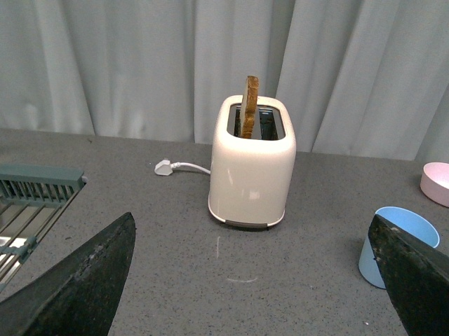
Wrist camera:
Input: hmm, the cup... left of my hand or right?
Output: My answer: right.
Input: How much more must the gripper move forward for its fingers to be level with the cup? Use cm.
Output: About 23.4 cm.
